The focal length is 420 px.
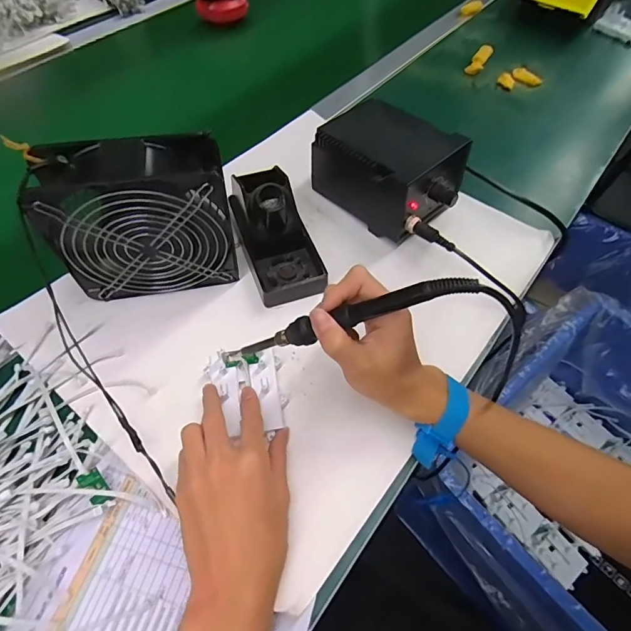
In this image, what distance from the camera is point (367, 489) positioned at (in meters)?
0.354

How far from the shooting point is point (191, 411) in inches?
14.61

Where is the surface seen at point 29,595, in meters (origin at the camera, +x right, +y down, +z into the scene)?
(-0.198, 0.194, 0.293)

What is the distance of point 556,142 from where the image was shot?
2.039 ft

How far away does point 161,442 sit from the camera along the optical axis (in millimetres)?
347

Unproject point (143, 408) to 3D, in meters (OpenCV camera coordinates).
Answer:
(-0.149, 0.081, 0.367)

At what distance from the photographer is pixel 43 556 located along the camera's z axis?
12.00 inches

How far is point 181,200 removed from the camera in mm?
339

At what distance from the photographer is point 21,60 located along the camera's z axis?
659 mm

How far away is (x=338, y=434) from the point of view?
1.250 feet

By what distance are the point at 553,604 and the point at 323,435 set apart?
0.322 meters

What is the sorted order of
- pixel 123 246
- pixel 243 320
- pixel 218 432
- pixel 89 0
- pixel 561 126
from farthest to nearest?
1. pixel 89 0
2. pixel 561 126
3. pixel 243 320
4. pixel 123 246
5. pixel 218 432

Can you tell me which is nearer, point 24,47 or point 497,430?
point 497,430

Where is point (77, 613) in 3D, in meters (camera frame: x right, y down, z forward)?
(-0.166, 0.208, 0.295)

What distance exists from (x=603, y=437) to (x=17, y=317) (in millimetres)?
886

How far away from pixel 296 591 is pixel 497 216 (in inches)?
17.91

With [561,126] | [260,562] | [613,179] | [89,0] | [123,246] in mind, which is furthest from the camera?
[613,179]

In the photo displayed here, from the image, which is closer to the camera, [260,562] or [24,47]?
[260,562]

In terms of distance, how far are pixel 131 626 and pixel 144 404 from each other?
6.29 inches

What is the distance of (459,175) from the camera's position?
19.14 inches

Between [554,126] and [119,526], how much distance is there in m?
0.759

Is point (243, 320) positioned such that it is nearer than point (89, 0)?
Yes

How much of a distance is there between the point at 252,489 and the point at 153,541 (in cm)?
10.3
